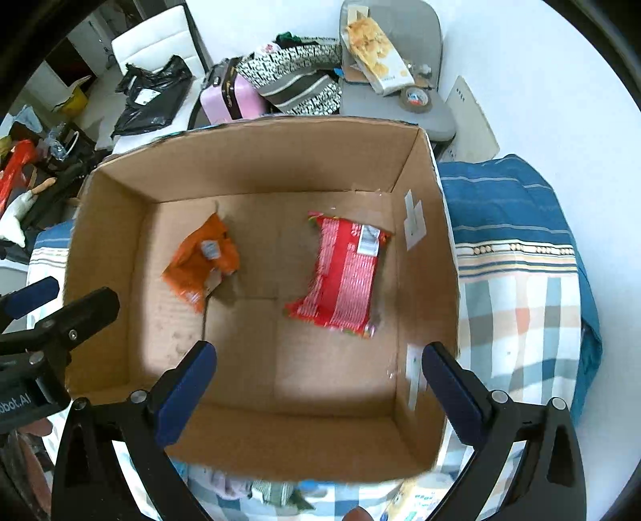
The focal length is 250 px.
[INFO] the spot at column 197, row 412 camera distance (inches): 7.6
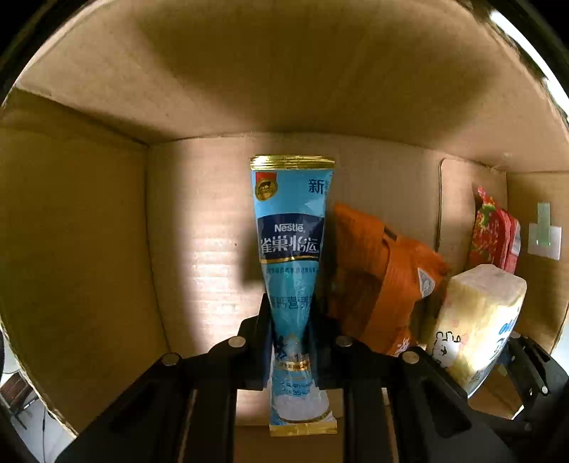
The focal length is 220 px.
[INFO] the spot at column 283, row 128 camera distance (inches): 4.4
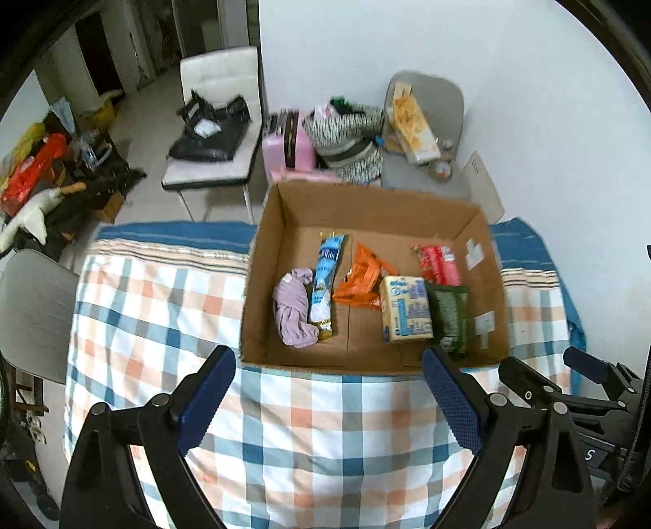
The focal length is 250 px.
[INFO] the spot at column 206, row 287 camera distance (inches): 14.8
